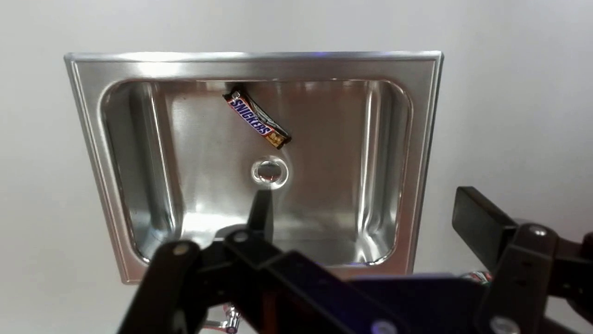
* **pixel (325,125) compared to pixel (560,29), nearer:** Pixel (560,29)
